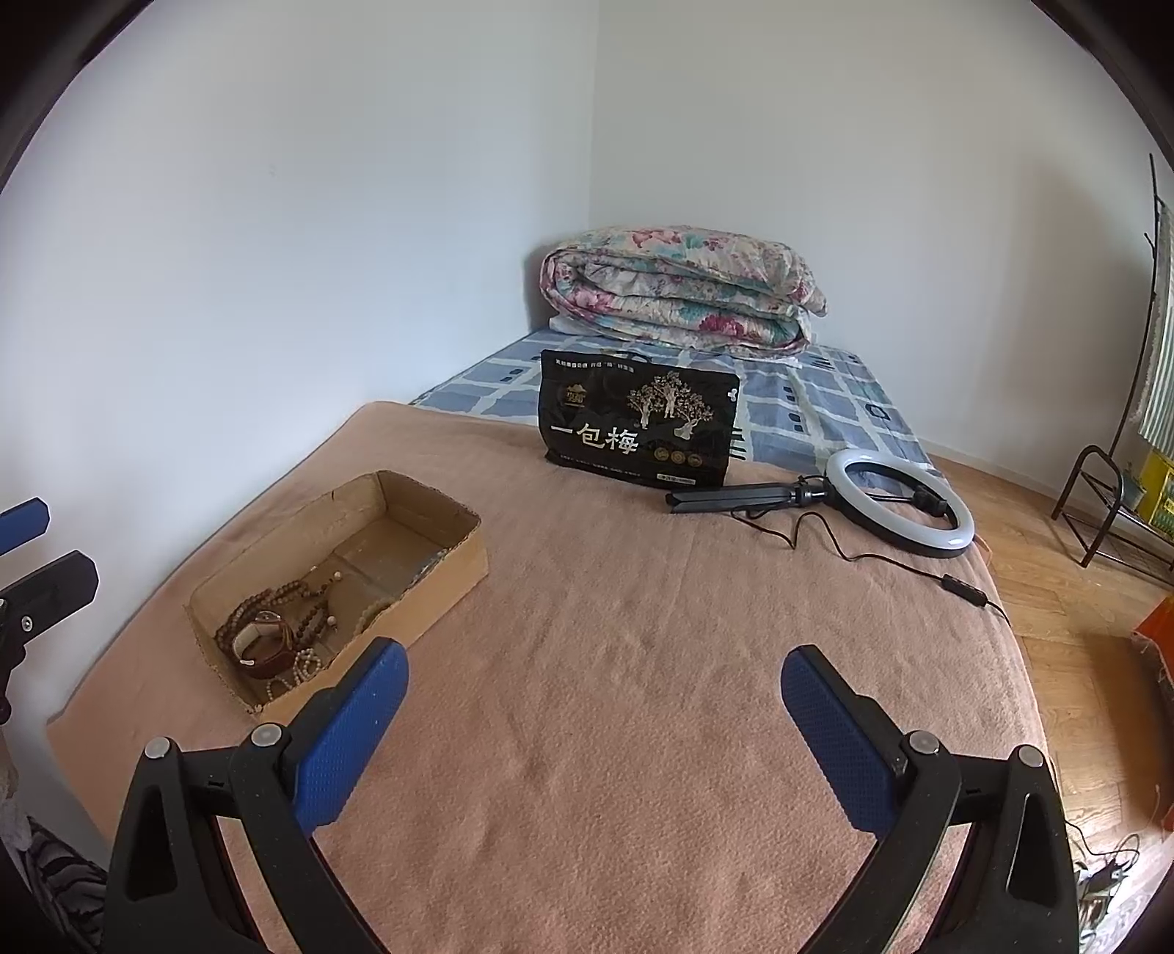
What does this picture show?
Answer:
A gripper with blue pads is held over a bed where a cardboard box of beaded jewelry, a black package and a ring light are laid out on a pinkish-brown blanket.
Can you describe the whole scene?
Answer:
A bed stands in the corner of a room with plain white walls and a wood-look floor, with a pinkish blanket over a blue patterned sheet and a folded floral quilt at the far end. An open cardboard box, a black package with Chinese writing and a ring light on a black stand rest on the bed. The black and blue jaws of a gripper reach in from the bottom of the view.
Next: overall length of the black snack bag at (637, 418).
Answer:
0.239 m
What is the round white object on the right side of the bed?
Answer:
It is a ring light.
